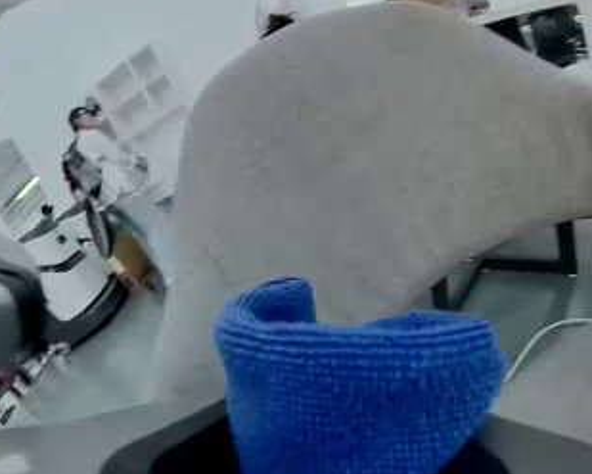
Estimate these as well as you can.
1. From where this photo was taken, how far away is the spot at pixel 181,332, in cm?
19 centimetres.
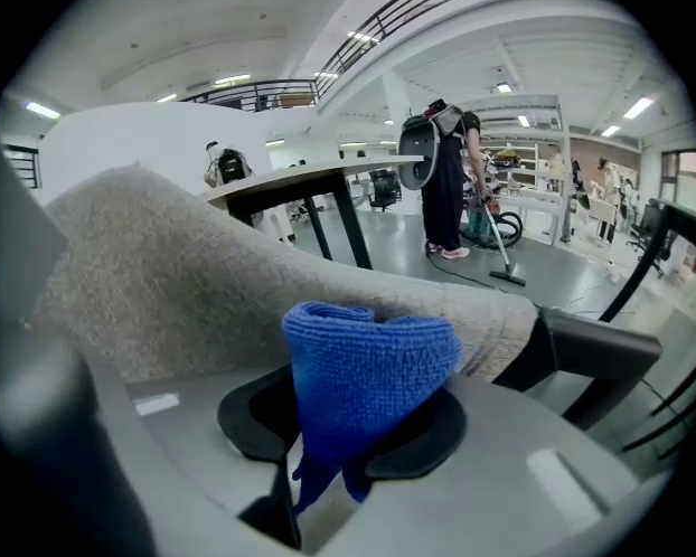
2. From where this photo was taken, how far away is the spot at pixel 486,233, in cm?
137 centimetres.
